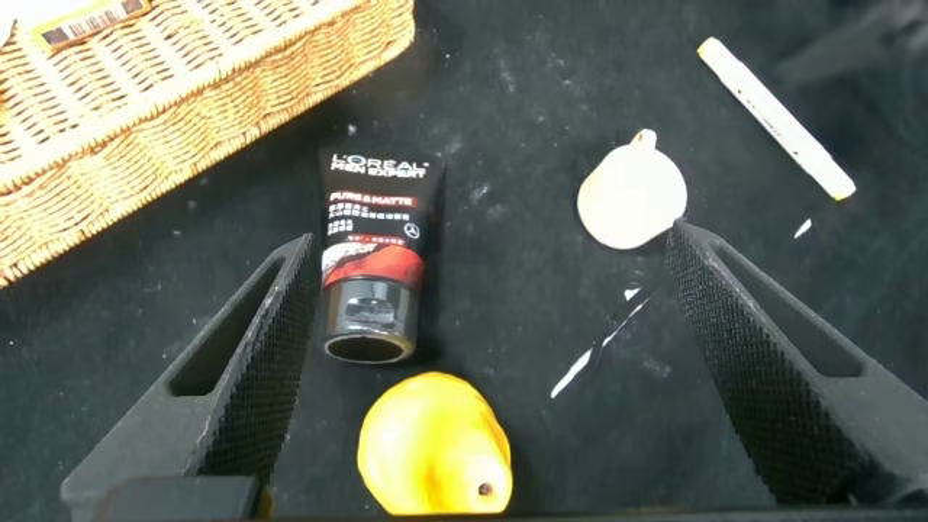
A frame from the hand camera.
Side to side, the width of the small cream cup is about 64 millimeters.
Of the two, the yellow lemon and the small cream cup, the one nearest the camera is the yellow lemon.
The distance of the yellow lemon located at [432, 444] from the small cream cup located at [630, 195] is about 180 millimeters.
